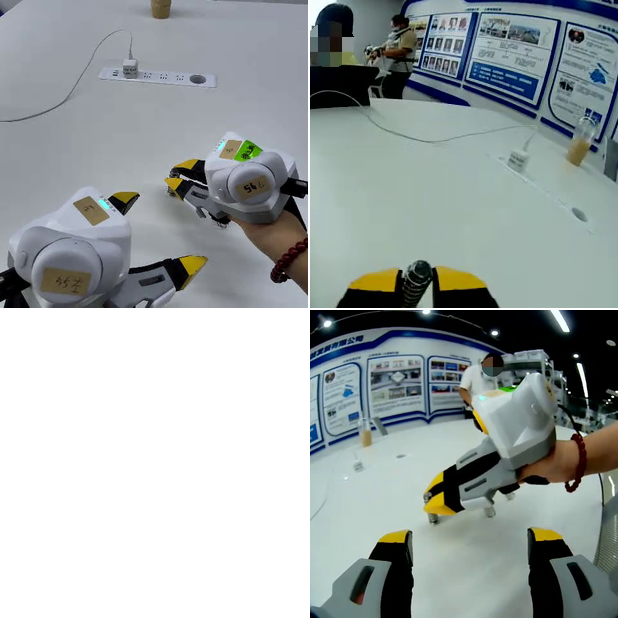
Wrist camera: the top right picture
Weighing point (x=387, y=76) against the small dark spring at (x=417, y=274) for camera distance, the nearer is the small dark spring at (x=417, y=274).
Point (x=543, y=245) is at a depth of twenty-four centimetres.
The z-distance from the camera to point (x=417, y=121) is fifty-four centimetres.
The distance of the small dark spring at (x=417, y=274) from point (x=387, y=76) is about two hundred thirty-eight centimetres.
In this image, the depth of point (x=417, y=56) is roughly three hundred fifty-eight centimetres.
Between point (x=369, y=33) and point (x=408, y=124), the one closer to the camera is point (x=408, y=124).
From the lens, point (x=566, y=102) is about one hundred ninety-two centimetres away.
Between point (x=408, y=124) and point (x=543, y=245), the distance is forty centimetres.
